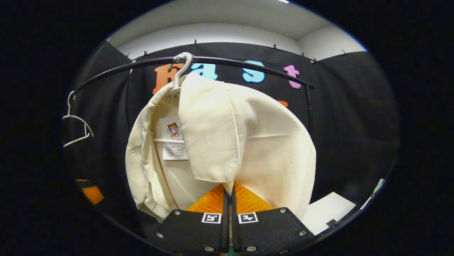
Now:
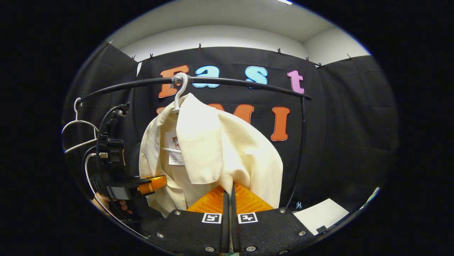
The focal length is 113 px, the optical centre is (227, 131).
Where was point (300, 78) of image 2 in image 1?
[297, 72]
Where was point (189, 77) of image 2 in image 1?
[193, 57]
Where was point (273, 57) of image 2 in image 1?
[270, 52]
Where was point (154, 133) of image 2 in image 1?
[148, 118]
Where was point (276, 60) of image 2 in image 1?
[272, 55]
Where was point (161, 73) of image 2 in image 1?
[156, 69]
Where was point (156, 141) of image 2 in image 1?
[149, 128]
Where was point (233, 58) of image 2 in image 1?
[229, 53]
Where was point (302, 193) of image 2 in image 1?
hidden
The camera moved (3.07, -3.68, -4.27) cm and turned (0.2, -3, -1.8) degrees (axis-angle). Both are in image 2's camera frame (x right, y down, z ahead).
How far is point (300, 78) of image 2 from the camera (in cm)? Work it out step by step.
In image 1: (297, 72)
Lens distortion: too large to triangulate
Depth ~ 86.4 cm
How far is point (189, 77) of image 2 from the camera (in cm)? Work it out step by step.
In image 1: (193, 57)
Lens distortion: too large to triangulate
Depth ~ 22.3 cm
